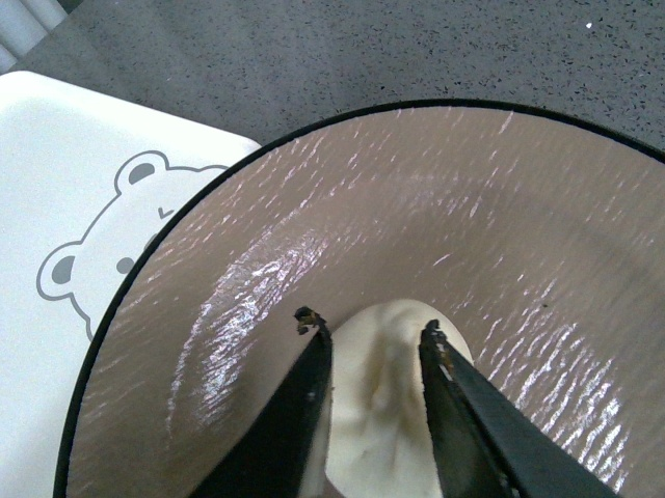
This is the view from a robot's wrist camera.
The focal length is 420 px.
Gripper frame: the plate at <504, 215>'s up/down offset from the tool axis? Measure in millimetres.
Answer: 7 millimeters up.
How far ahead, along the approach direction, is the plate at <504, 215> from the gripper fingers? Measure in millimetres.
Answer: 58 millimeters.
need to line the fingers up with the plate at <504, 215>, which way, left or right?
Answer: Right.
